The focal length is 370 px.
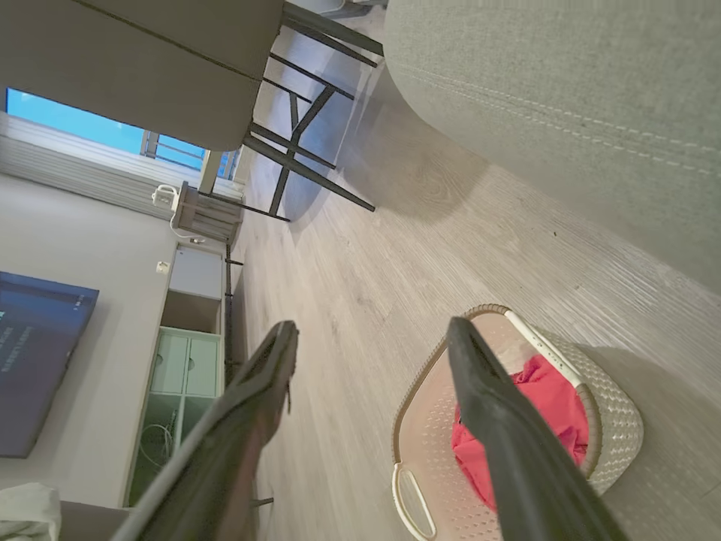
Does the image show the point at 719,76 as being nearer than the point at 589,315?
Yes

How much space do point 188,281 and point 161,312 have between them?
0.252 meters

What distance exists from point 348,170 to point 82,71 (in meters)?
0.840

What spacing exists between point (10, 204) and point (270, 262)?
2604mm

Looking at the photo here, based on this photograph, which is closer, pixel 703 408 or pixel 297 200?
pixel 703 408

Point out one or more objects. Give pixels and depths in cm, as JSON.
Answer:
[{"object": "basket", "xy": [613, 421], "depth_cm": 33.1}]

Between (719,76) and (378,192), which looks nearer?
(719,76)

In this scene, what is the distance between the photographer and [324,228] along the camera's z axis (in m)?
1.479

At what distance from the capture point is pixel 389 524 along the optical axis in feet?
2.454

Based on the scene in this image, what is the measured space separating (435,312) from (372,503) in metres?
0.448

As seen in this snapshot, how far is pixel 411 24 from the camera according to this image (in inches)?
13.86

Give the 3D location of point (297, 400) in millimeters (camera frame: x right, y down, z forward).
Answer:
(-230, 470, 1348)

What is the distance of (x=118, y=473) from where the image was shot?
66.92 inches

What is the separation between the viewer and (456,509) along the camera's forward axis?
19.45 inches

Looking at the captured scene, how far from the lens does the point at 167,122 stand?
86.5cm

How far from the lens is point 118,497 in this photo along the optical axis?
161.9cm

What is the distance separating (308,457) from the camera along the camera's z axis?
115.9 centimetres

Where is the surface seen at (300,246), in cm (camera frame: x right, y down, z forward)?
(-27.4, -11.2, 170.6)
